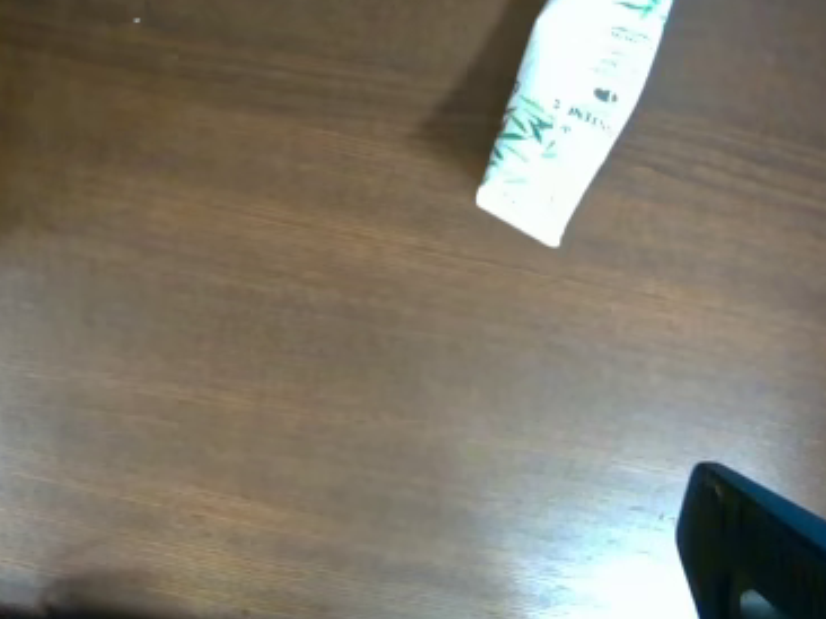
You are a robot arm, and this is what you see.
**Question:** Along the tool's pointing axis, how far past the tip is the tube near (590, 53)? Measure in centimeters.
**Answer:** ~32.6 cm

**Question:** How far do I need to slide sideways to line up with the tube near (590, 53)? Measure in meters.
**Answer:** right 0.140 m

